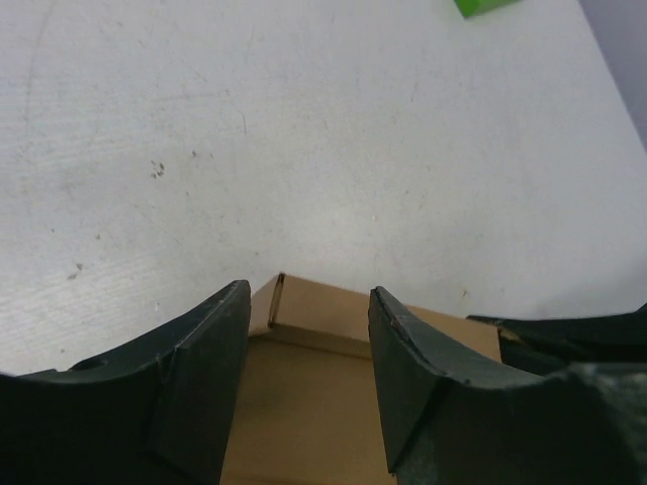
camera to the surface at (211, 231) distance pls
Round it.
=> approx. 10 in
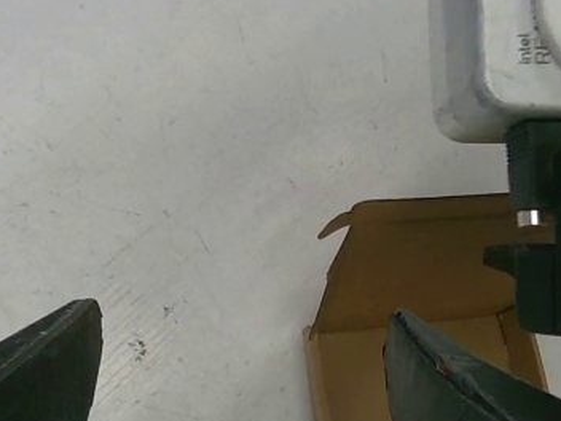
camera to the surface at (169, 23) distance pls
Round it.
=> approx. 16 in
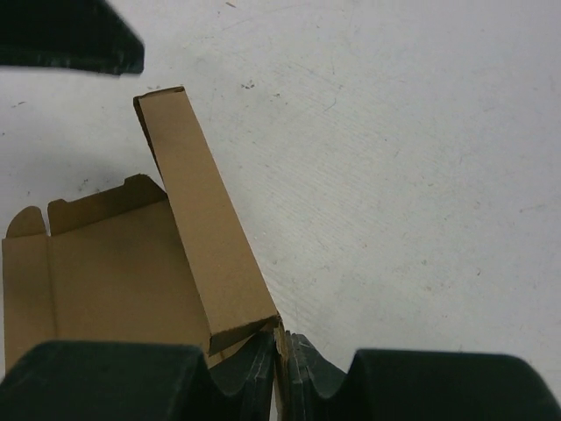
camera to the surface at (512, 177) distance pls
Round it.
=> approx. 11 in
